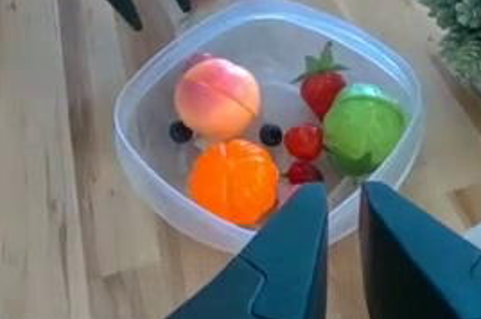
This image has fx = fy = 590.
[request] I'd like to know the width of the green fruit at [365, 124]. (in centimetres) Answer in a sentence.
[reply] From the image, the width of the green fruit at [365, 124] is estimated at 4.9 cm.
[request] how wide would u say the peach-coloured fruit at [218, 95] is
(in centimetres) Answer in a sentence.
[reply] The width of the peach-coloured fruit at [218, 95] is 5.7 cm.
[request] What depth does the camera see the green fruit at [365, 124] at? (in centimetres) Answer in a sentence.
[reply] The camera sees the green fruit at [365, 124] at a depth of 37.2 cm.
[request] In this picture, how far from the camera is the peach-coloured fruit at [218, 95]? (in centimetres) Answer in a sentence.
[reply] From the lens, the peach-coloured fruit at [218, 95] is about 39.0 cm away.
